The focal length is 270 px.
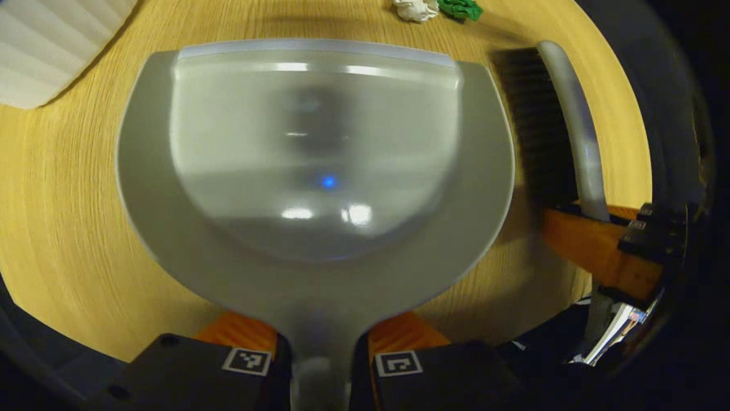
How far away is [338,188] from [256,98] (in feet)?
0.272

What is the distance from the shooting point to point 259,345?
81 mm

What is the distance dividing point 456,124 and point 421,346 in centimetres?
15.5

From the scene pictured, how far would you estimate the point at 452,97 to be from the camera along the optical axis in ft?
0.541

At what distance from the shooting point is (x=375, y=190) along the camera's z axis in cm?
16.0

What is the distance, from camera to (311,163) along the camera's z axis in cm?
15.1

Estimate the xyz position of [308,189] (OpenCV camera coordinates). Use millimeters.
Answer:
(-34, -11, 151)

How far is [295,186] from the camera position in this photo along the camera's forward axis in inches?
5.88

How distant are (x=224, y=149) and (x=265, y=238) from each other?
0.067m

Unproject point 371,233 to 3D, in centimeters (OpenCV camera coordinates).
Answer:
(0.4, 2.0, 15.8)

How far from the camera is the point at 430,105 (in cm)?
16.2

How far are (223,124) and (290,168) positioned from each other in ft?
0.177

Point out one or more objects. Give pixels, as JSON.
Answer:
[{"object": "dustpan", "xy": [321, 223]}, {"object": "wooden desktop", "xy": [69, 207]}, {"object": "white ribbed garbage bin", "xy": [44, 37]}]

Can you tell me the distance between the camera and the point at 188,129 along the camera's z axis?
130 mm

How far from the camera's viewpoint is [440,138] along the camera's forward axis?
16.8 cm
